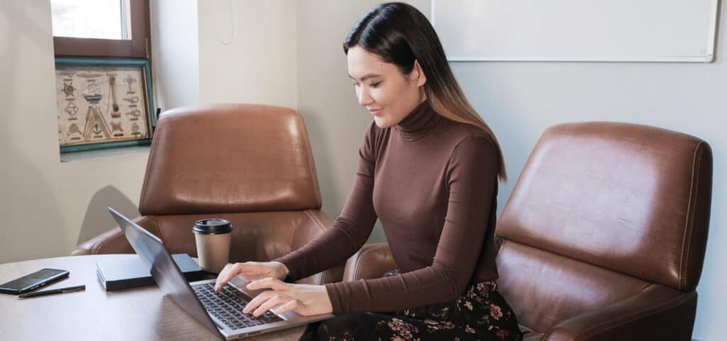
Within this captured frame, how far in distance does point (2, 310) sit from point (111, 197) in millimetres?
1410

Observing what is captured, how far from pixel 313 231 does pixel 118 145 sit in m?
1.13

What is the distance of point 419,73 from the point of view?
1.52 m

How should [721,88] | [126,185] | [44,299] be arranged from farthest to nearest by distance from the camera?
1. [126,185]
2. [721,88]
3. [44,299]

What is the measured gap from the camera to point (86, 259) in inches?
65.4

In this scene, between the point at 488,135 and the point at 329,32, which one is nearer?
the point at 488,135

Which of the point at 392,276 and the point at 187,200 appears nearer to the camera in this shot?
the point at 392,276

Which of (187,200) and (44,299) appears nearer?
(44,299)

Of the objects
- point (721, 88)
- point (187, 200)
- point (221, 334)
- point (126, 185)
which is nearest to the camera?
point (221, 334)

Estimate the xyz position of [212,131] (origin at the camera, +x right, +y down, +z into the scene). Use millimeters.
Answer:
(-510, -132, 2330)

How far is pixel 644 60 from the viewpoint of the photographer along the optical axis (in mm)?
1985

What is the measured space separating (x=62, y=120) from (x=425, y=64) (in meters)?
1.75

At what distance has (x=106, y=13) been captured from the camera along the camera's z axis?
2.86 metres

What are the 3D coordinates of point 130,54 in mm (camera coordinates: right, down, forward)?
(-996, -496, 2951)

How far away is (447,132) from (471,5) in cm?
102

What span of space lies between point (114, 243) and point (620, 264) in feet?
4.39

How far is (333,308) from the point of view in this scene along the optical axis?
1258 millimetres

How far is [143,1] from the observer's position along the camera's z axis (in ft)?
9.70

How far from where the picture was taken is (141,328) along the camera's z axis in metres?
1.20

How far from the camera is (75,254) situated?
73.5 inches

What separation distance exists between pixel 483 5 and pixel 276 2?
105 centimetres

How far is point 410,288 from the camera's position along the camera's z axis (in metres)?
1.35

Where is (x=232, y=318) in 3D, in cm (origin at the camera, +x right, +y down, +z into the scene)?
(-23, 26, 120)
